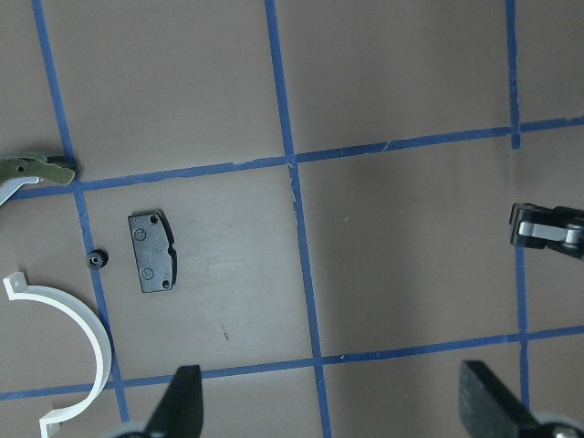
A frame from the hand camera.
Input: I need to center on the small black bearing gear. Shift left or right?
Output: left
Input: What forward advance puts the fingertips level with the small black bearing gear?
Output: approx. 306 millimetres
